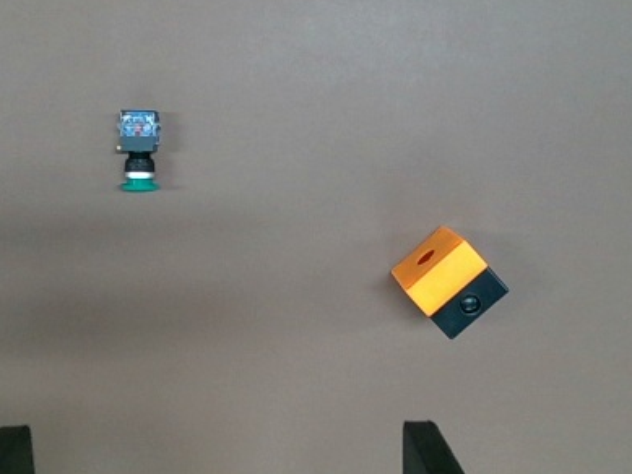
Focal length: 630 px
Input: From where this photo was taken, how far away is the point at (525,228)?
Output: ~26.0 inches
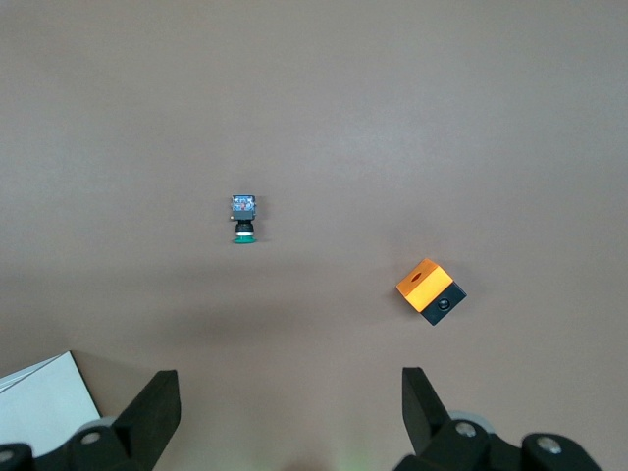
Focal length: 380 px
Input: From where this photo was taken, how far away is the point at (305,269)?
Output: ~25.7 inches
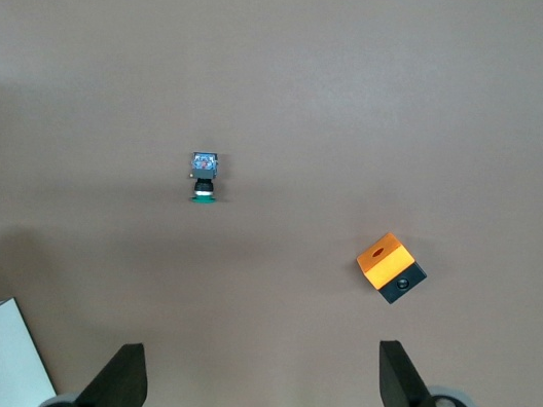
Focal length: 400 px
Input: From where this photo was taken, how far away is the point at (115,256)?
Output: ~26.7 inches
